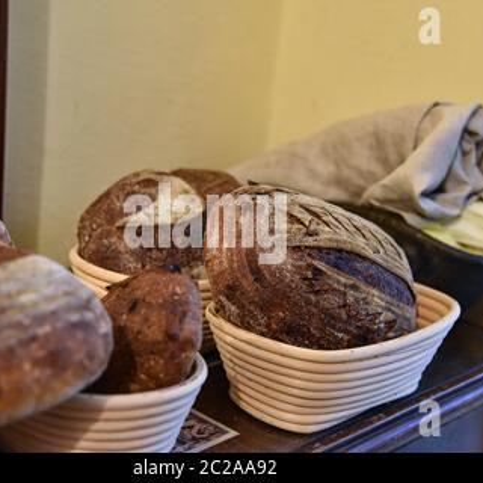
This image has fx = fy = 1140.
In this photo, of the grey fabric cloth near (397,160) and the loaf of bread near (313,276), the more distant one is the grey fabric cloth.
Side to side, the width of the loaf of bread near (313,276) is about 12.7cm.
